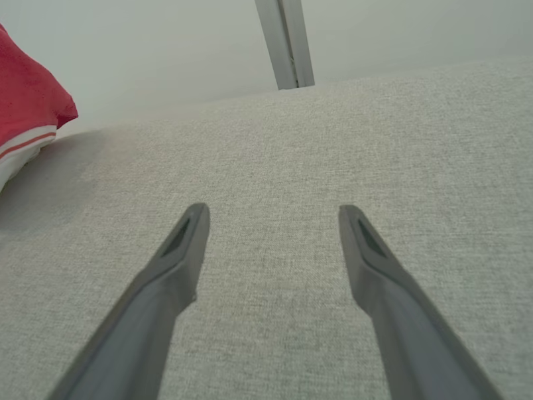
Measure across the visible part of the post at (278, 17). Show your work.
Real size ≈ 7.7 cm
Opposite edges: (260, 20), (303, 13)
Apparent size = √((303 − 260)² + (20 − 13)²) = 44 px
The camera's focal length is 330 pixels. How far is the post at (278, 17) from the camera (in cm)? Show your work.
Distance from the camera = focal length × real size / apparent size = 330 × 7.7 / 44 = 57.8 cm
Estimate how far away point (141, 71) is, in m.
0.692
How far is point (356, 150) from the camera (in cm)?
22.6
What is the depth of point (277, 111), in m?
0.311
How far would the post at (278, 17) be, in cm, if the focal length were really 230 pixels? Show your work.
Distance from the camera = focal length × real size / apparent size = 230 × 7.7 / 44 = 40.2 cm
